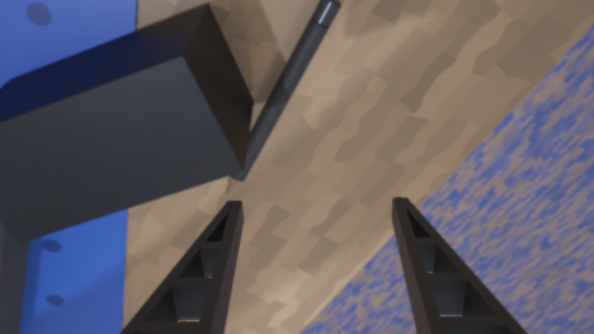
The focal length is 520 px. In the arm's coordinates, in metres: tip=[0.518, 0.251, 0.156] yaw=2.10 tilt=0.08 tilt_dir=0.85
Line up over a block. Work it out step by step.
Block: pixel (108, 128)
Spot straight below the gripper: (307, 58)
Error right in the image ≈ -0.090 m
Error up in the image ≈ -0.004 m
Image right, in the arm's axes = (cos(yaw), sin(yaw)) = (cos(2.10), sin(2.10)) = (-0.505, 0.863)
Image up, in the arm's axes = (-sin(yaw), cos(yaw)) = (-0.863, -0.505)
Move = error right · image right + error up · image up = -0.090 · (-0.505, 0.863) + (-0.004) · (-0.863, -0.505) = (0.049, -0.076) m
Goal = tip + move = (0.518, 0.251) + (0.049, -0.076) = (0.567, 0.175) m
Distance to move = √(0.049² + (-0.076)²) = 0.090 m
Lined up to begin with (within 0.02 m)? 0.090 ≥ 0.02, so no
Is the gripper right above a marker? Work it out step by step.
Marker: pixel (287, 83)
Spot straight below the gripper: (307, 58)
Error right in the image ≈ -0.012 m
Error up in the image ≈ -0.015 m
Image right, in the arm's axes = (cos(yaw), sin(yaw)) = (cos(2.10), sin(2.10)) = (-0.505, 0.863)
Image up, in the arm's axes = (-sin(yaw), cos(yaw)) = (-0.863, -0.505)
Move = error right · image right + error up · image up = -0.012 · (-0.505, 0.863) + (-0.015) · (-0.863, -0.505) = (0.019, -0.003) m
Goal = tip + move = (0.518, 0.251) + (0.019, -0.003) = (0.537, 0.248) m
Distance to move = √(0.019² + (-0.003)²) = 0.019 m
Lined up (within 0.02 m)? 0.019 < 0.02, so yes
